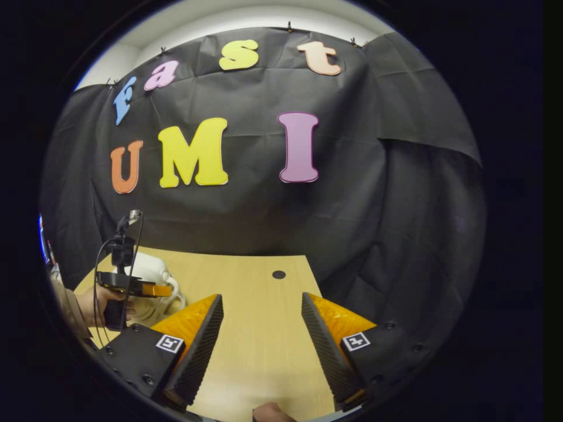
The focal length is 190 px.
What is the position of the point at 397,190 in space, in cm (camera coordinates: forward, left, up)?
(74.9, -52.4, 11.5)

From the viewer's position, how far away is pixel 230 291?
0.621 meters

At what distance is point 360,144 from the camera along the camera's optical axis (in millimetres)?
767

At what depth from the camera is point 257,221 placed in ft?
2.682

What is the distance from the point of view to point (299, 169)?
2.503 feet

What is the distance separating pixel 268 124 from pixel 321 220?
51.1cm

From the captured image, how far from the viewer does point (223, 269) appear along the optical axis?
742 mm

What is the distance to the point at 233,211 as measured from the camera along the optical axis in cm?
79.7

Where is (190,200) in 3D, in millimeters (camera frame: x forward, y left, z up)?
(773, 390, 59)

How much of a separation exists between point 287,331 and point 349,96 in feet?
3.500

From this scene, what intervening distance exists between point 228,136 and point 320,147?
1.236 feet

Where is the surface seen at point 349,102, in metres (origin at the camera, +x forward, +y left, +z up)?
(0.712, -0.326, 0.567)

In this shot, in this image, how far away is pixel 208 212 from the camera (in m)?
0.791

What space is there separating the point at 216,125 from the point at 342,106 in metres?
0.552

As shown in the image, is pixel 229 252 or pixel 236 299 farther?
pixel 229 252

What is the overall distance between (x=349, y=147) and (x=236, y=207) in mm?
567

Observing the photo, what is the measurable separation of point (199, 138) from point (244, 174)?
266 mm

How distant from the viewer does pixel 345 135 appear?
29.56 inches

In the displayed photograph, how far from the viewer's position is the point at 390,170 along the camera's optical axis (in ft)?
2.535
